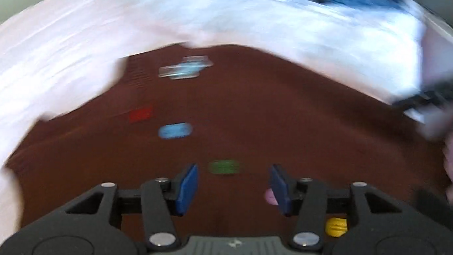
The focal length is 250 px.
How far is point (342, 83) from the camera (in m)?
0.338
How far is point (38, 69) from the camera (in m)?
0.429
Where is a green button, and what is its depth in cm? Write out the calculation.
Position in the image: (225, 167)
Endpoints: (208, 167), (239, 167)
Size in the image = 239 - 208 = 31 px
True size ≈ 3.0 cm
Depth = focal length × true size / size in the image = 250 × 3.0 / 31 = 24.2 cm
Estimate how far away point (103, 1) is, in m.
0.713
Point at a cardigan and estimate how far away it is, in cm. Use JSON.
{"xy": [239, 113], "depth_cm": 29.4}
